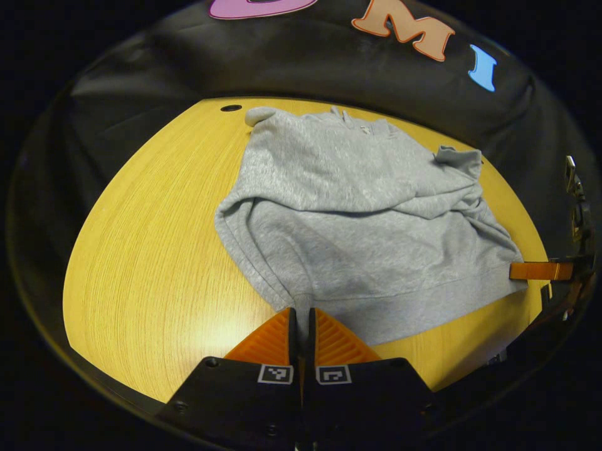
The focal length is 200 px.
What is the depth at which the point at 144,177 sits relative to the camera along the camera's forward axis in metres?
0.227

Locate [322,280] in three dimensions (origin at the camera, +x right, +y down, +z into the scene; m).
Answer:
(0.018, 0.053, 0.163)

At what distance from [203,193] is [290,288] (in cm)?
16.6

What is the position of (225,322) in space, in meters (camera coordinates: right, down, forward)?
(-0.064, 0.093, 0.142)

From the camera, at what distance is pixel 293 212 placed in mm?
199

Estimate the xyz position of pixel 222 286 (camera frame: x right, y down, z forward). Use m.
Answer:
(-0.071, 0.062, 0.163)

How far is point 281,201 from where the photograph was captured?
0.199 m

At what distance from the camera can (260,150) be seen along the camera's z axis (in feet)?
0.745

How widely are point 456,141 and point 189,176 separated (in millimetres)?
784

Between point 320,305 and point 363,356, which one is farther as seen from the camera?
point 320,305

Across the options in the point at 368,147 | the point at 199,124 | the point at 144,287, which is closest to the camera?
the point at 144,287

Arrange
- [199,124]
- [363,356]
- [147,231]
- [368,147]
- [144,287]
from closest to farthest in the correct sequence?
[363,356] → [144,287] → [147,231] → [368,147] → [199,124]

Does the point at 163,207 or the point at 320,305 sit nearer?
the point at 320,305

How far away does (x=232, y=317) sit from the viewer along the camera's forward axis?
14.6 centimetres

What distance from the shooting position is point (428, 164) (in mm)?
282

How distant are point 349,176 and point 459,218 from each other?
0.618 feet

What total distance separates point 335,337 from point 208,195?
0.214 m

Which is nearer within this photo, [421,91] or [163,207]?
[163,207]

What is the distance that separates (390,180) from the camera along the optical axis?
23.4 centimetres

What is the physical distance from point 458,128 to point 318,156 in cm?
61.4

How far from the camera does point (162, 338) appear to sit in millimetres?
120

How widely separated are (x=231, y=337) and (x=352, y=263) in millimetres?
129

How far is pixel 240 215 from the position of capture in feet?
0.613
